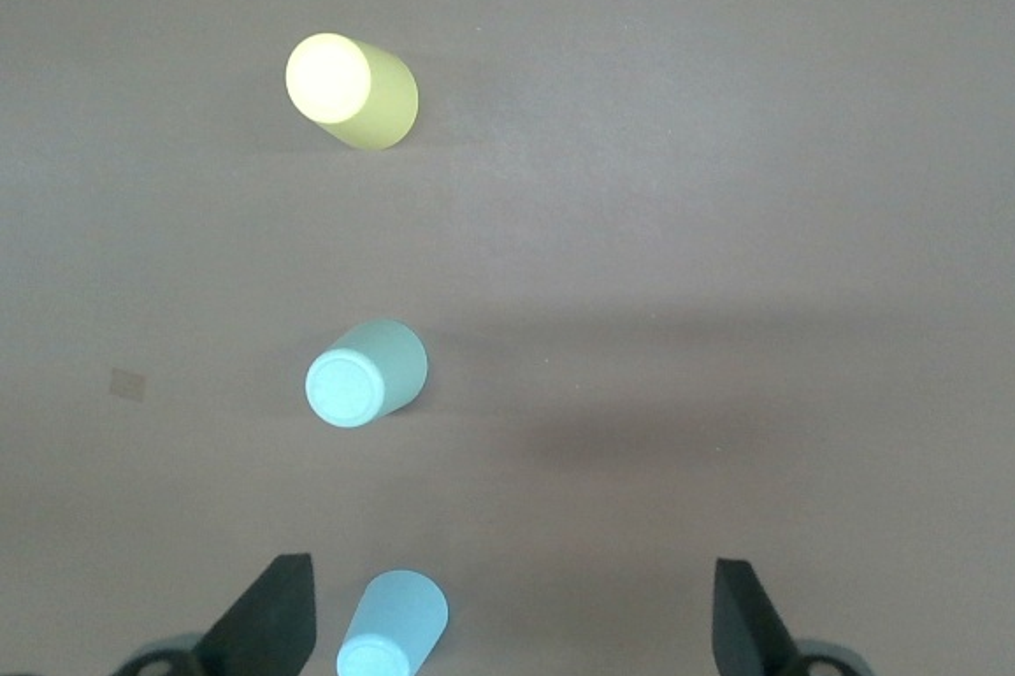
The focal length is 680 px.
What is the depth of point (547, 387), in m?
0.548
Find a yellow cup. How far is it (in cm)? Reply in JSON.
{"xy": [345, 83], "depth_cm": 43.2}
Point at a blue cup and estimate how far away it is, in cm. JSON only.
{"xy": [399, 622], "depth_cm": 52.3}
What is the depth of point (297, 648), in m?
0.141
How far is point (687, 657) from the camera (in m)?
0.579
